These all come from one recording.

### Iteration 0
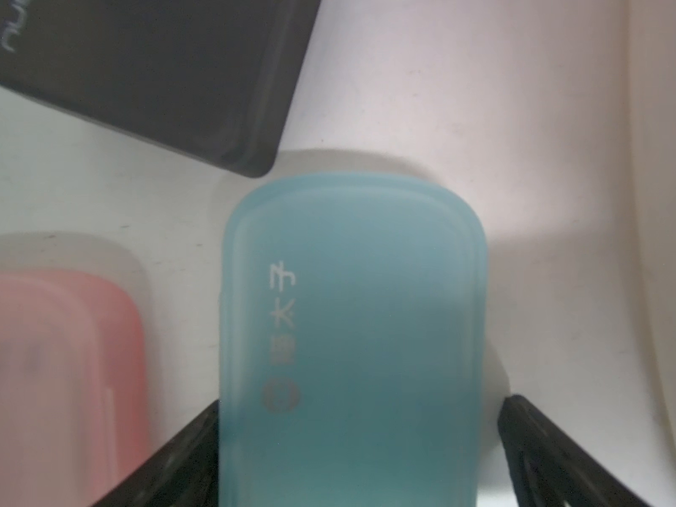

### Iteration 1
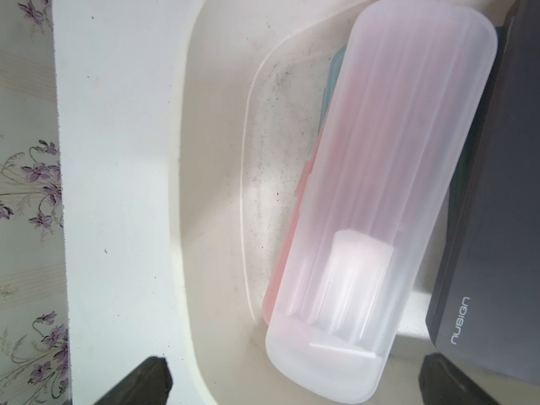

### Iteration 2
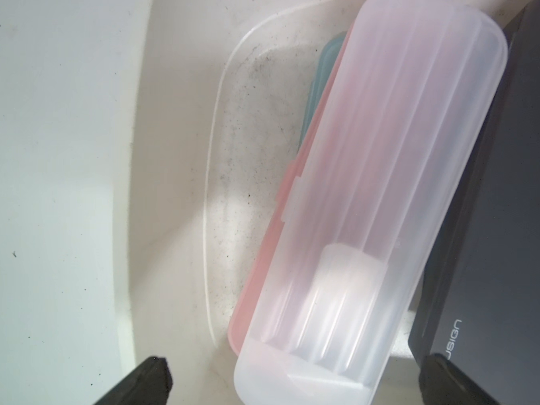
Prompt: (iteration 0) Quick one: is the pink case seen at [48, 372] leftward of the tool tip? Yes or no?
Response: Yes

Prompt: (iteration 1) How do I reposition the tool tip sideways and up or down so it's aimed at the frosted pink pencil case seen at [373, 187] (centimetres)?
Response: 4.3 centimeters to the right and 3.3 centimeters up


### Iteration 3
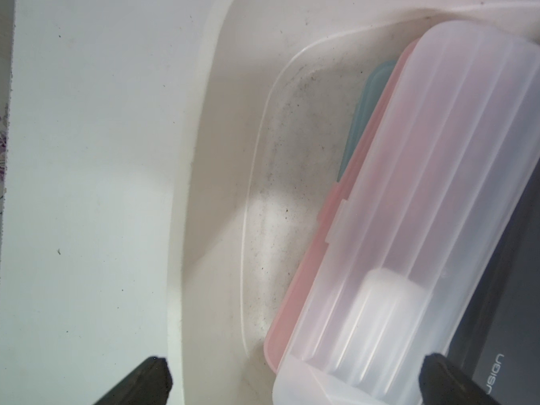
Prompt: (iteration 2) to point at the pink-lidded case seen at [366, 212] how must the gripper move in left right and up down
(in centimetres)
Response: 3.5 centimeters to the right and 2.8 centimeters up

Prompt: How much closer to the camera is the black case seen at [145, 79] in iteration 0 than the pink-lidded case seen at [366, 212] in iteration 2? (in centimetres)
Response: 7.3 centimeters

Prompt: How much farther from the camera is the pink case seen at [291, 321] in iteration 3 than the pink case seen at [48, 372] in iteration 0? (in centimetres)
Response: 6.8 centimeters

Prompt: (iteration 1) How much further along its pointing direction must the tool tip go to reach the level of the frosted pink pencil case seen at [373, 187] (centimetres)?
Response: Around 8.1 centimeters

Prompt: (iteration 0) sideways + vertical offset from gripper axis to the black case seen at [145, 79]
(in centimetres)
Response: 5.1 centimeters to the left and 9.1 centimeters up

